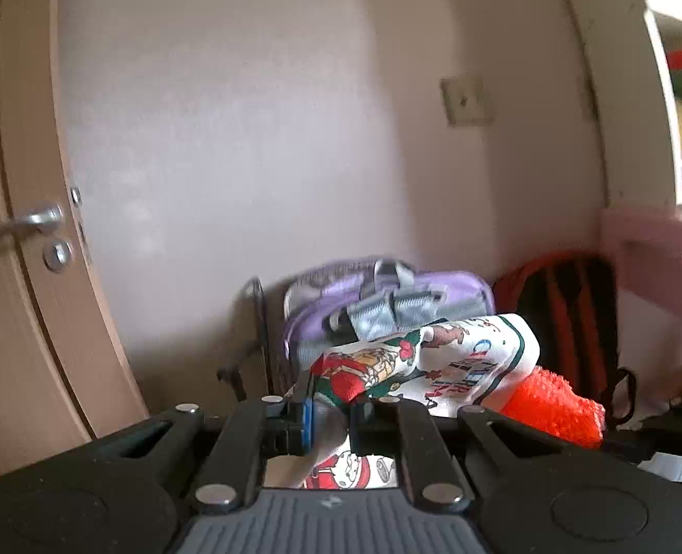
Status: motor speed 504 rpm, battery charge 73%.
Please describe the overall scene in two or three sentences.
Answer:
A black gripper is in the foreground, in front of a white cloth with a colourful festive print and a bright red textured item. Behind them, a purple and grey bag and a red and black backpack rest against a pale wall. A wooden door with a metal handle is on the left, and a pale switch or socket plate is mounted on the wall.
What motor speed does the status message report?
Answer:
The reported motor speed is 504 rpm.
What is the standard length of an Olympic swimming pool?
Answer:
An Olympic swimming pool is 50 metres long.
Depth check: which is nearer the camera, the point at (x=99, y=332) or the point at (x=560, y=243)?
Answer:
The point at (x=99, y=332)
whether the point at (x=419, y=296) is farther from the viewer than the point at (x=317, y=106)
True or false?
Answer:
False
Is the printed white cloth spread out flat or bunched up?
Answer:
Bunched up
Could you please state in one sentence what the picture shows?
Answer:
The picture shows a black gripper in front of a festive printed cloth, with bags against a pale wall and a wooden door to the left.
